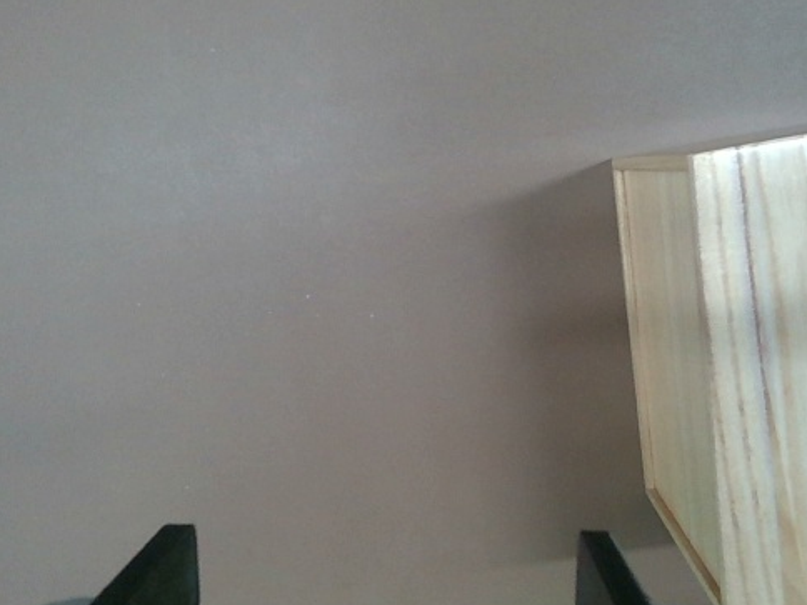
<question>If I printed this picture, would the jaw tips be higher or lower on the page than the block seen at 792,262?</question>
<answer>Lower.</answer>
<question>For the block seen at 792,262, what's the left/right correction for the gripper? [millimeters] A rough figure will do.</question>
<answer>241 mm right.</answer>
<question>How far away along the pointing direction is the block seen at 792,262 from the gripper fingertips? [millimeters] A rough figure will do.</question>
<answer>252 mm.</answer>
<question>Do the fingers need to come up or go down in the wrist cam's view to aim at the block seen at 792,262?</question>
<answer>Up.</answer>
